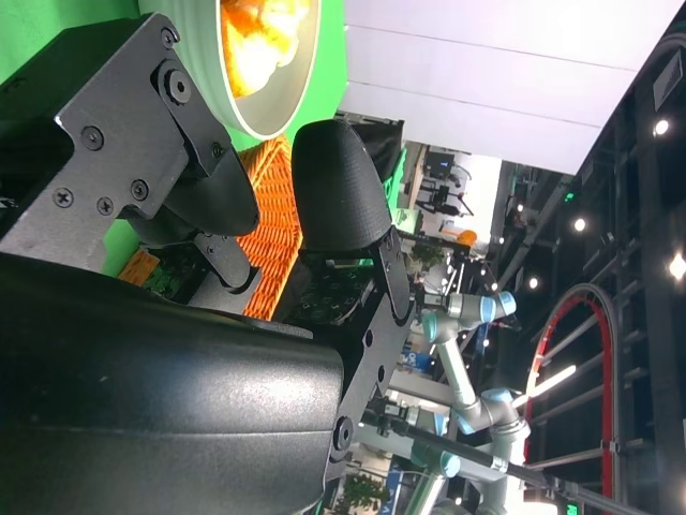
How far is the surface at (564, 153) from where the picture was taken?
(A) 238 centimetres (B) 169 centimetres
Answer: A
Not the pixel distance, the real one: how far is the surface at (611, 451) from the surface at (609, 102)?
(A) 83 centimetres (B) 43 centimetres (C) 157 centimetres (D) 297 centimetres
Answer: D
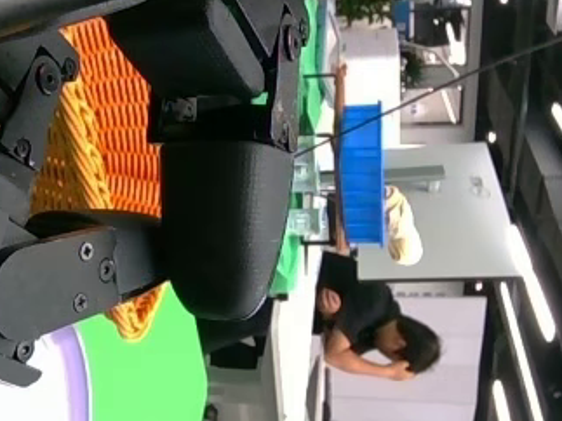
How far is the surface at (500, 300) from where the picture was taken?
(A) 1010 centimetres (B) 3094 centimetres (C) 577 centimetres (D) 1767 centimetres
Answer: C
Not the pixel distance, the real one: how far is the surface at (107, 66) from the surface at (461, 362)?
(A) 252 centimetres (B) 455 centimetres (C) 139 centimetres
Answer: B
